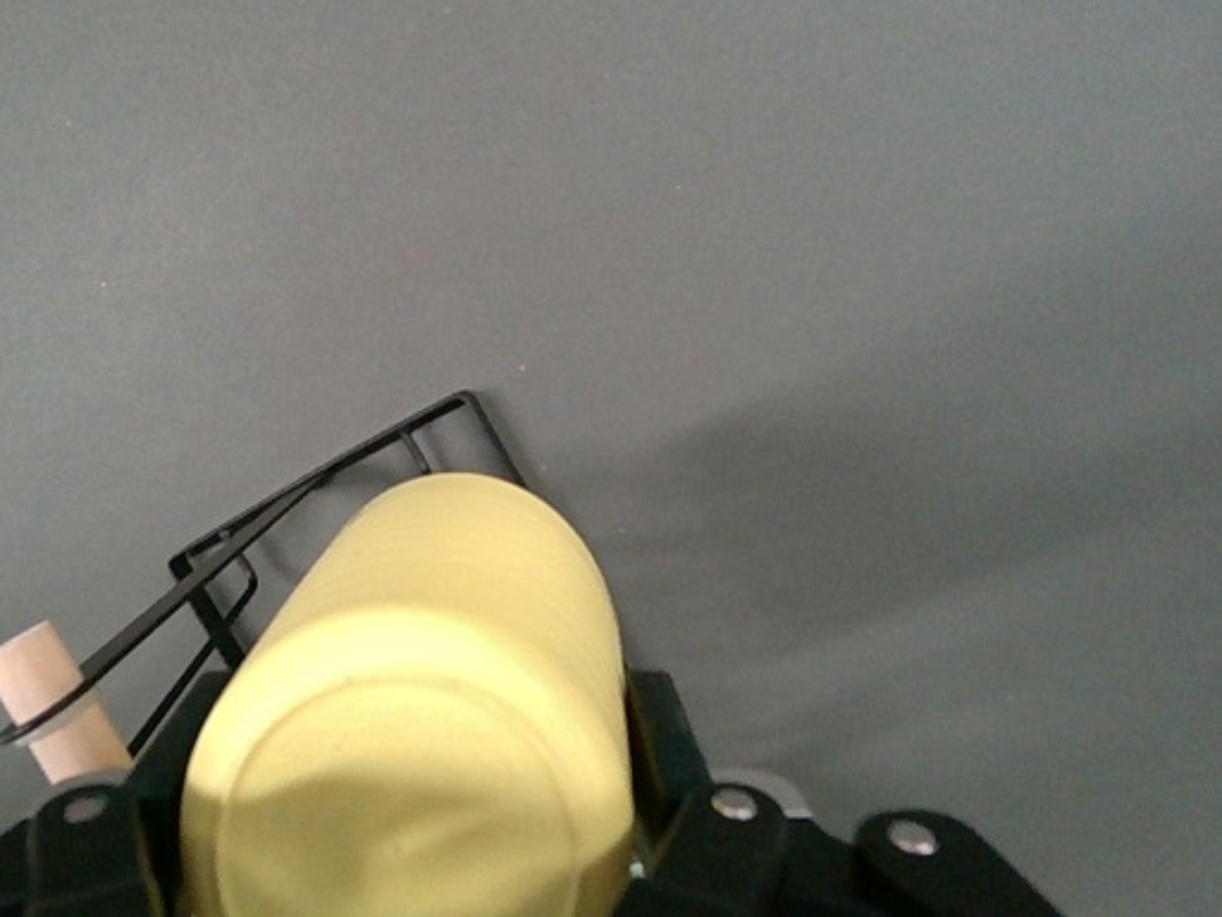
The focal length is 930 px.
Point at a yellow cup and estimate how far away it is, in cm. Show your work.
Location: (409, 779)
Edges: (208, 721), (624, 721)
Size in the image = 624 - 208 = 416 px
True size ~ 5.5 cm
Distance = focal length * true size / size in the image = 930 * 5.5 / 416 = 12.3 cm
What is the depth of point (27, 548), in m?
0.362
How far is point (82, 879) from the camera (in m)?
0.100
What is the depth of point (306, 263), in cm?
33.2
